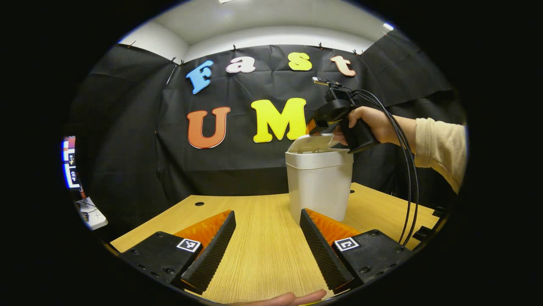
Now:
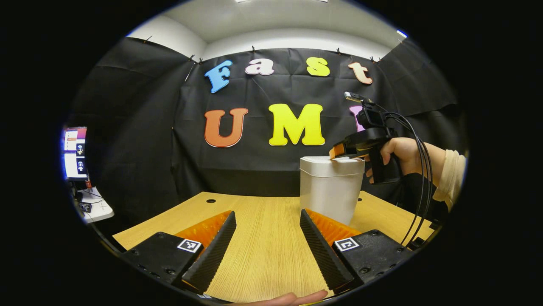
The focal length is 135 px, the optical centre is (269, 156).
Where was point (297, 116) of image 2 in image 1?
[280, 111]
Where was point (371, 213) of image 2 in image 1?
[366, 205]
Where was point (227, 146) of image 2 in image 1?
[211, 147]
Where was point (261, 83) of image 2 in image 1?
[243, 81]
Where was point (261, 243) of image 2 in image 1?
[252, 244]
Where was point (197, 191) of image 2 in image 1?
[185, 195]
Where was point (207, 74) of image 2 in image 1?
[188, 75]
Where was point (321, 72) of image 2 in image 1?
[303, 67]
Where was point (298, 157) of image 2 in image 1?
[284, 152]
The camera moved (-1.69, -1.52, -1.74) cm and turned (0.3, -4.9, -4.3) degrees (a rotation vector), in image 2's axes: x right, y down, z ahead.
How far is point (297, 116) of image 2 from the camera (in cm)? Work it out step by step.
In image 1: (280, 111)
Lens distortion: too large to triangulate
Estimated depth ~ 81.0 cm
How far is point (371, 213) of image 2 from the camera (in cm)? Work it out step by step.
In image 1: (366, 205)
Lens distortion: too large to triangulate
Estimated depth ~ 41.1 cm
